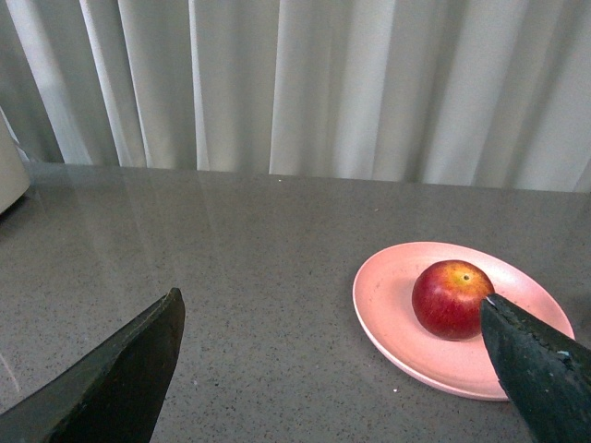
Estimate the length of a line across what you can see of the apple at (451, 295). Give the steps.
Real span ≈ 8.0 cm
Edges: (437, 336), (463, 261)
Apparent span = √((463 - 437)² + (336 - 261)²) = 79 px
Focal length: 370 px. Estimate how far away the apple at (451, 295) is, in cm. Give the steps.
Distance = focal length × real span / apparent span = 370 × 8.0 / 79 = 37.5 cm
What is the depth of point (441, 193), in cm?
68.4
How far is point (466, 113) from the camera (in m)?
0.64
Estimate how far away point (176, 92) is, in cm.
70.7
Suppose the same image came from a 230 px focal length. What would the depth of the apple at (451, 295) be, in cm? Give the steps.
Distance = focal length × real span / apparent span = 230 × 8.0 / 79 = 23.3 cm
